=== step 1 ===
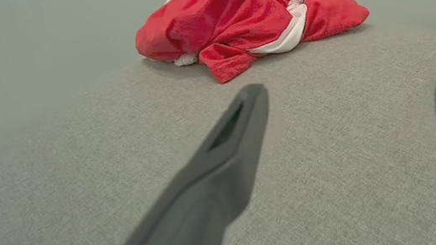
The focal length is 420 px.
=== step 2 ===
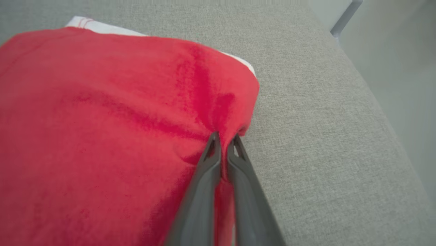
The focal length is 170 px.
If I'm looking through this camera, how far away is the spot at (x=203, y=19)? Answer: about 19.2cm
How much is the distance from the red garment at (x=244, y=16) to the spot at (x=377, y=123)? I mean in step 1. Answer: about 20.3cm
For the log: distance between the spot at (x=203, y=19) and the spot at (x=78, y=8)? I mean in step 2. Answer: about 13.1cm
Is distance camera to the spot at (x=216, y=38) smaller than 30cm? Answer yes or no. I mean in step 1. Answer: no
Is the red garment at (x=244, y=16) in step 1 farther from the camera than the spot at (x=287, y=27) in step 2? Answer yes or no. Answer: yes
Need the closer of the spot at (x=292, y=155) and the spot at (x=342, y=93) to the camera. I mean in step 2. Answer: the spot at (x=292, y=155)
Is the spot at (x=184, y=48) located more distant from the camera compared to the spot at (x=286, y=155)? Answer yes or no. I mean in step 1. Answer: yes
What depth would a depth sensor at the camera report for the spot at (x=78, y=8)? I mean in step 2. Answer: about 16.6cm
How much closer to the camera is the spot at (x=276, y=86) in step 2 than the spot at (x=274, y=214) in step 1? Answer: 10.7cm
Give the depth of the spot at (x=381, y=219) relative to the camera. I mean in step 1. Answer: about 24.2cm
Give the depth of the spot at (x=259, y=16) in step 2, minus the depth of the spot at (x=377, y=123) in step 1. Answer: -9.0cm
